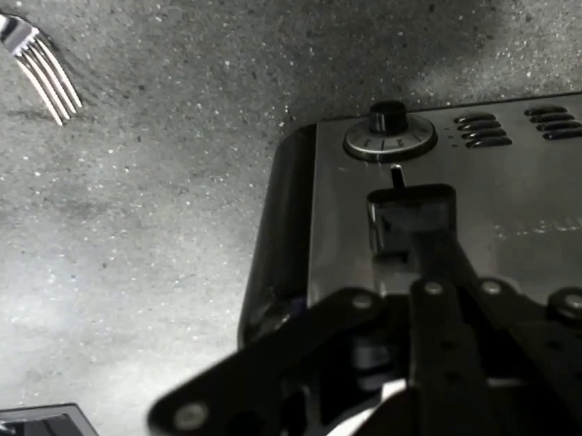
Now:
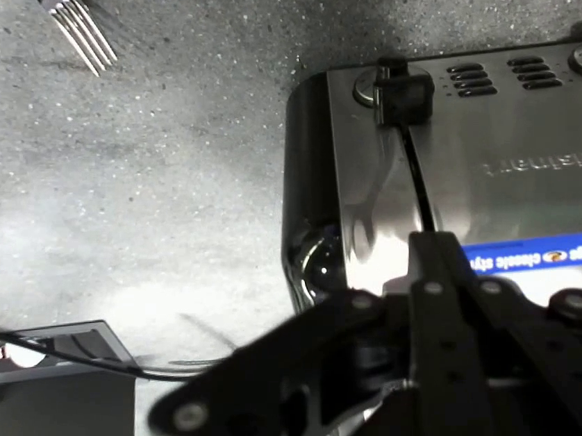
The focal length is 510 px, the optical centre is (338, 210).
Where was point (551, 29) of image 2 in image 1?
[575, 77]
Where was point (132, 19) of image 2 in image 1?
[103, 64]
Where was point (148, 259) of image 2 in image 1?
[125, 334]
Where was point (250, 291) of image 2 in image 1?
hidden
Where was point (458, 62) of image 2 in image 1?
[466, 112]
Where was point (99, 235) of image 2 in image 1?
[70, 305]
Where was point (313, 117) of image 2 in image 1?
[294, 170]
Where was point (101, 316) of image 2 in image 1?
[73, 399]
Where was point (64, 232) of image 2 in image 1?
[32, 301]
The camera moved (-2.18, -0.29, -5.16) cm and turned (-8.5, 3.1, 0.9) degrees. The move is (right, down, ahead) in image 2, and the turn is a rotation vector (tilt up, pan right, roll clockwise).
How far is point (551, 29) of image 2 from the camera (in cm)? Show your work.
Match in image 1: (575, 77)
Lens distortion: small
Without the rotation = (575, 77) rotated by (8.5, -3.1, -0.9) degrees = (551, -7)
Disparity in y = -7 - 29 = -36 px
Pixels from centre = -7 - 210 = -217 px
Depth = (focal length * move down - pixels from centre * move ahead) / disparity = (510 * (-0.29) - (-217) * (-5.16)) / (-36) = (-147.9 - 1119.72) / (-36) = -1267.62 / (-36) = 35.2 cm
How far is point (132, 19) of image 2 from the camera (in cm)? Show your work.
Match in image 1: (103, 64)
Lens distortion: small
Without the rotation = (103, 64) rotated by (8.5, -3.1, -0.9) degrees = (51, -23)
Disparity in x = 51 - 132 = -81 px
Pixels from centre = 51 - 338 = -287 px
Depth = (focal length * move right - pixels from centre * move ahead) / disparity = (510 * (-2.18) - (-287) * (-5.16)) / (-81) = (-1111.8 - 1480.92) / (-81) = -2592.72 / (-81) = 32.0 cm
